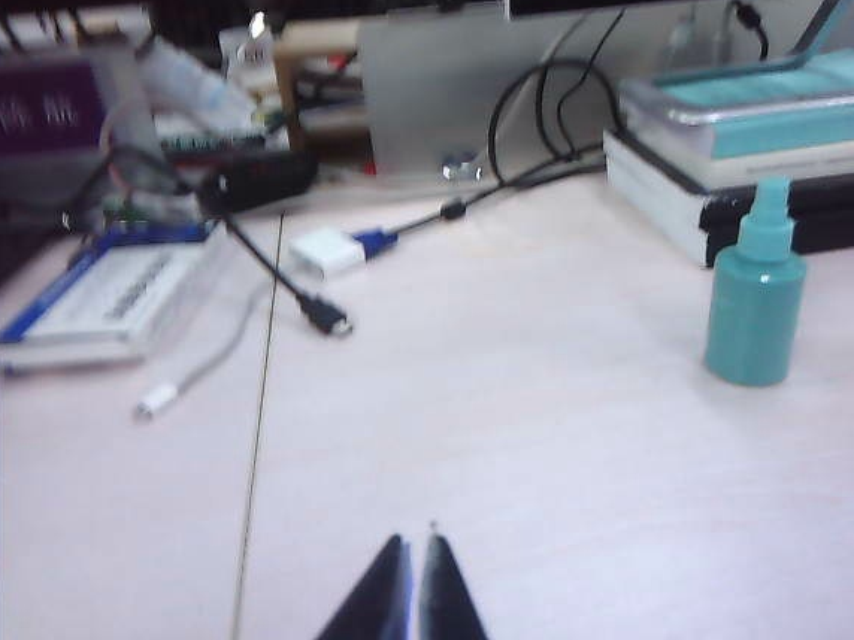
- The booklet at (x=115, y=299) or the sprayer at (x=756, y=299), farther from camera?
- the booklet
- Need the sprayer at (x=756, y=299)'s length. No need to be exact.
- 12 centimetres
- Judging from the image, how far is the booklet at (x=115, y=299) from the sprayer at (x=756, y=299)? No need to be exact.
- 42 centimetres
